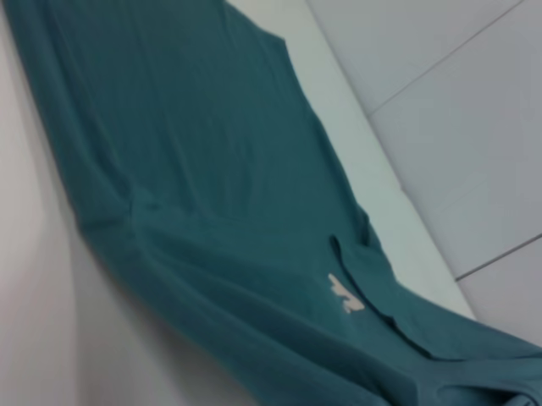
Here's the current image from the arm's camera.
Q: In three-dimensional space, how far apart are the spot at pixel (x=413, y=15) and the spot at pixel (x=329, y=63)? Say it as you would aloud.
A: One hundred ninety-three millimetres.
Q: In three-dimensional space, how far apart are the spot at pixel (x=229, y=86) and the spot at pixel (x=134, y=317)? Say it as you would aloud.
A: Three hundred sixty-five millimetres.
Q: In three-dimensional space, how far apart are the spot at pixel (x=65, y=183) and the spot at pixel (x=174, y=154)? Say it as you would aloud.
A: One hundred twenty-four millimetres.
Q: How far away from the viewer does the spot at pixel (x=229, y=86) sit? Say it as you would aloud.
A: Five hundred ninety-nine millimetres.
